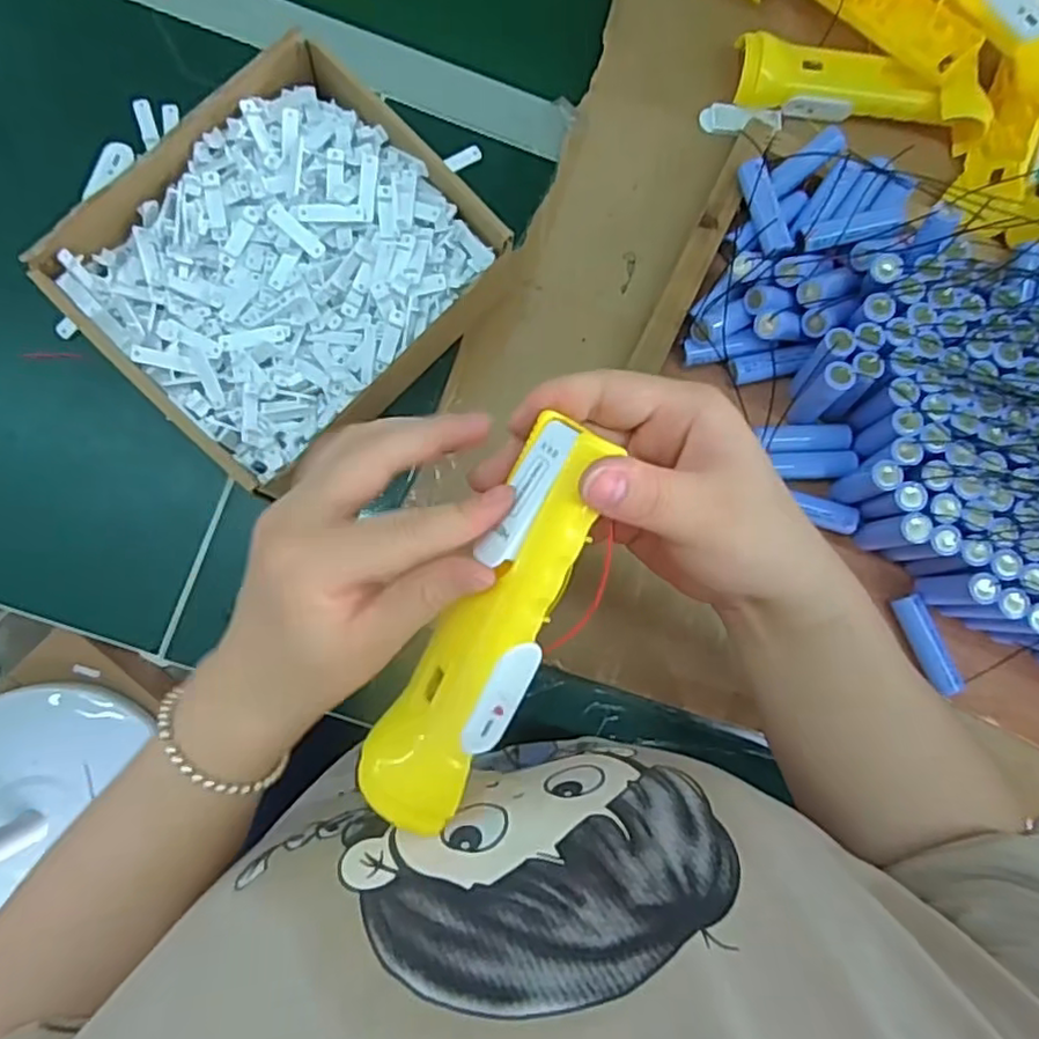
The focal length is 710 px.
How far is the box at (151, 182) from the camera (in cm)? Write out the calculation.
Edge pixels: (144, 397), (412, 129)
Real span ≈ 23.2 cm
Span in pixels = √((412 - 144)² + (397 - 129)²) = 379 px
Distance = focal length × real span / span in pixels = 710 × 23.2 / 379 = 43.5 cm
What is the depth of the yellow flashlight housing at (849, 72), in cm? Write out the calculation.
Edge pixels: (740, 67), (936, 92)
Real span ≈ 14.0 cm
Span in pixels = √((936 - 740)² + (92 - 67)²) = 198 px
Distance = focal length × real span / span in pixels = 710 × 14.0 / 198 = 50.2 cm
